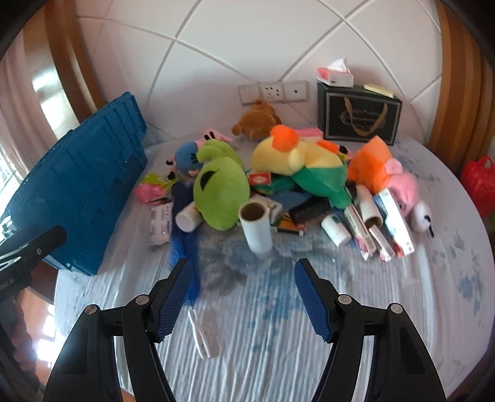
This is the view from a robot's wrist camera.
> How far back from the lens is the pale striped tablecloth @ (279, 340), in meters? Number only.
0.241
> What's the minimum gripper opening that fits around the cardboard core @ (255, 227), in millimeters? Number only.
44
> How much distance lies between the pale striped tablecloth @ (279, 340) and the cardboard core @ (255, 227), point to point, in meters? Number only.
0.185
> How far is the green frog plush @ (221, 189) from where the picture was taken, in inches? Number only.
12.2
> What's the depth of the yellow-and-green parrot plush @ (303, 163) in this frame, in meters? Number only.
0.290
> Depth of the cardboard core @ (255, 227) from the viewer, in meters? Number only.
0.289
